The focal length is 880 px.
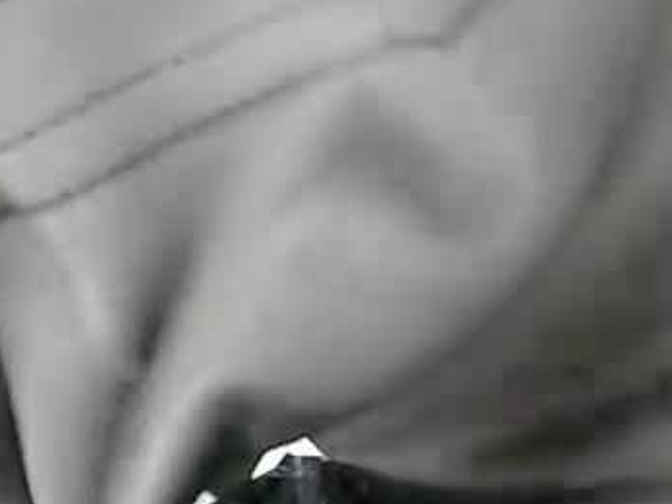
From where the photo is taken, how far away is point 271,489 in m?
0.115

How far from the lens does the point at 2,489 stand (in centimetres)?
13.0

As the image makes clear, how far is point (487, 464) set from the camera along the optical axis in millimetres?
116

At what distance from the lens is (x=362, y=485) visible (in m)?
0.116

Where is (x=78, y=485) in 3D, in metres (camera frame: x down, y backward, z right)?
(0.033, -0.124, -0.037)

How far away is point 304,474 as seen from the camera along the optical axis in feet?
0.386

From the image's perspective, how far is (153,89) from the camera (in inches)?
4.21

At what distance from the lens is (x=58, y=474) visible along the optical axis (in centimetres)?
12.4

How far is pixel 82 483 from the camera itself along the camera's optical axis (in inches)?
4.89

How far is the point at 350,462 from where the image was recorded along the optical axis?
0.392 feet
